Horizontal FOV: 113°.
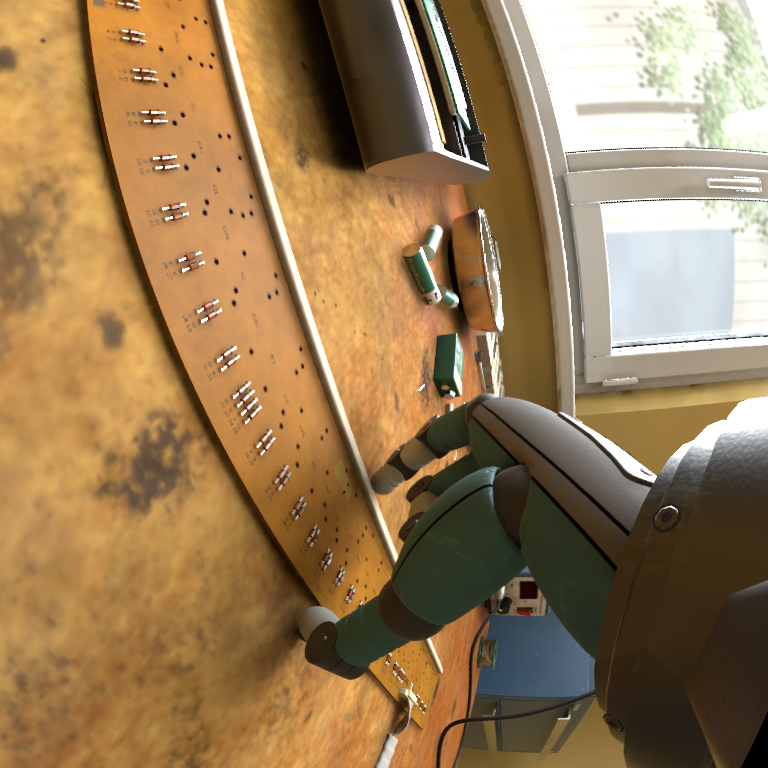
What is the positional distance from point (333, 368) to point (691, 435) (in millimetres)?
875

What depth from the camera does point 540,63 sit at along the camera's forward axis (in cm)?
51.2

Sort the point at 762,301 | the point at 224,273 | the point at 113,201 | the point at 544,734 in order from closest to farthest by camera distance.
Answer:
the point at 113,201, the point at 224,273, the point at 544,734, the point at 762,301

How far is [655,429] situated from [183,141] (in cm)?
89.8

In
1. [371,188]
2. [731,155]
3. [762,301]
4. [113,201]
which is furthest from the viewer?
[762,301]

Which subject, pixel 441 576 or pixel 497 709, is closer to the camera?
pixel 441 576

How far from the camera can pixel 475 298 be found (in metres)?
0.366

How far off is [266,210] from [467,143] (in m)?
0.389

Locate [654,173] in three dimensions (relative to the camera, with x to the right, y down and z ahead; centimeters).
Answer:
(50.1, -39.0, 52.6)

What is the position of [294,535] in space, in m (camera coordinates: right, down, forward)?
(-0.028, 0.048, 0.114)

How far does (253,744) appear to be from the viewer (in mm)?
79

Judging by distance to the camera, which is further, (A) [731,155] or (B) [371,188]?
(A) [731,155]

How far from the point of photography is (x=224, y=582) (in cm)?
8.7

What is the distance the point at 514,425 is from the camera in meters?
0.090

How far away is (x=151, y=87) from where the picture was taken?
65mm

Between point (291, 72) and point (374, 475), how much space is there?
0.606ft

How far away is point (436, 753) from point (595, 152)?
917 millimetres

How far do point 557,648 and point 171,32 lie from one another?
2.949 ft

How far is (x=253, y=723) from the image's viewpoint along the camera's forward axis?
0.082 m

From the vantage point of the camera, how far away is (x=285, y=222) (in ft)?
0.415

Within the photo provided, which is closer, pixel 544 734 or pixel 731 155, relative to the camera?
pixel 731 155

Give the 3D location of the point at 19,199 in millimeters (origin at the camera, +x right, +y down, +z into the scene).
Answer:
(-67, -34, 43)

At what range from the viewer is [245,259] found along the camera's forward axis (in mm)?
104
